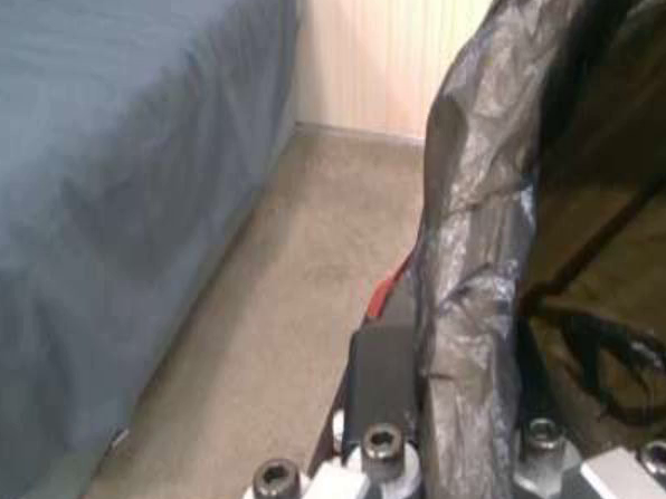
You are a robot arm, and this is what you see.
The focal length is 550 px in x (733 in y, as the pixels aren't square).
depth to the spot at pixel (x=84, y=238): 19.3 inches
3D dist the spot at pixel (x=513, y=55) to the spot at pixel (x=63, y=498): 23.7 inches
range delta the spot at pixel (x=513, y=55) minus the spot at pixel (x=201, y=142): -21.6 inches
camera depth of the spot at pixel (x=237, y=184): 29.9 inches
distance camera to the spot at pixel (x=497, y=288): 4.0 inches
